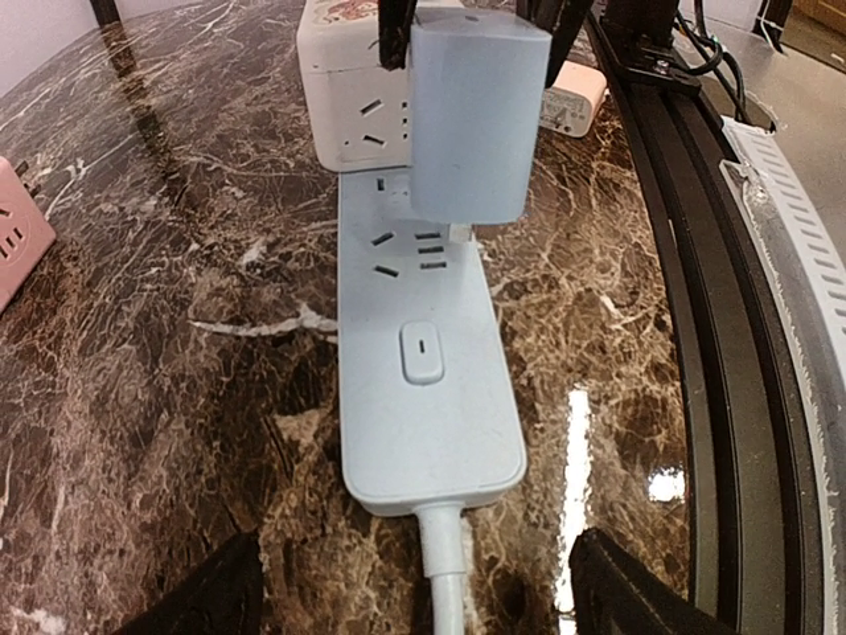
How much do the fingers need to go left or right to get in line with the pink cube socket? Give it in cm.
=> left 19.8
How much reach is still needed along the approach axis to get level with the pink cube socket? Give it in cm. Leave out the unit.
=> 10.9
